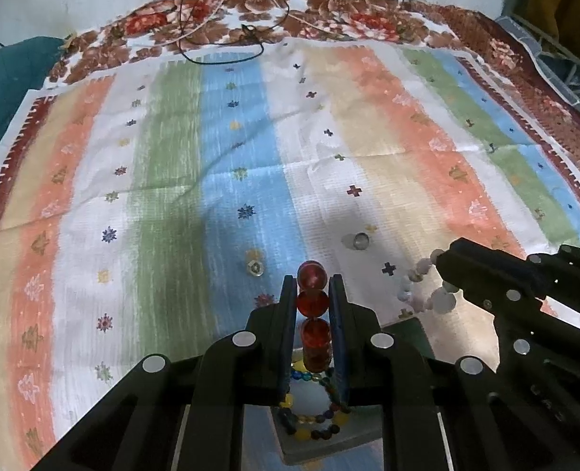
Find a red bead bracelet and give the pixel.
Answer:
(313, 305)

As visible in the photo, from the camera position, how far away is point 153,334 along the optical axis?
27.0cm

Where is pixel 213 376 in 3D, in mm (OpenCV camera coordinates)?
(-20, 36, 67)

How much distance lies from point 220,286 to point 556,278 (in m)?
0.29

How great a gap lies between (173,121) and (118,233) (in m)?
0.22

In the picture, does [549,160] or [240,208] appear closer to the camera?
[240,208]

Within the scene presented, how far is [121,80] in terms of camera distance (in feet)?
1.68

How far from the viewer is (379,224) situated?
1.154 feet

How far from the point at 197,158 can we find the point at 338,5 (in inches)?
27.49

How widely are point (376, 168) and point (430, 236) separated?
0.13 metres

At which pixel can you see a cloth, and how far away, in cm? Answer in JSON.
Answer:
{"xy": [172, 249], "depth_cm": 32.6}

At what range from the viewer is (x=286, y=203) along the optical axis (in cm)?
36.3

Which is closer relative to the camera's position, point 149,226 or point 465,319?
point 465,319

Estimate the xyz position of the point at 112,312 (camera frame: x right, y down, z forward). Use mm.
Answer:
(-199, 89, 277)

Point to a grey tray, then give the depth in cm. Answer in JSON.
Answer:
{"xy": [331, 447], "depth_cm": 21.4}

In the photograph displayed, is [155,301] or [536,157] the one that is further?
[536,157]

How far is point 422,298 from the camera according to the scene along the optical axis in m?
0.30

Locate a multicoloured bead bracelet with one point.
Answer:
(314, 421)

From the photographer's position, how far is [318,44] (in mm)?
609

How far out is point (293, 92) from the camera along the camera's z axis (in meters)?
0.49

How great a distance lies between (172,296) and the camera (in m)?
0.29
